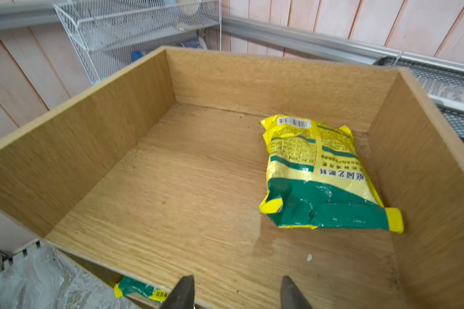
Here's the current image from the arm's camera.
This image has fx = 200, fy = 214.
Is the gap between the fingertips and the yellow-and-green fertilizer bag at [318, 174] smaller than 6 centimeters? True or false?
false

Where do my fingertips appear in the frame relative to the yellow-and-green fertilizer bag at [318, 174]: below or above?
below

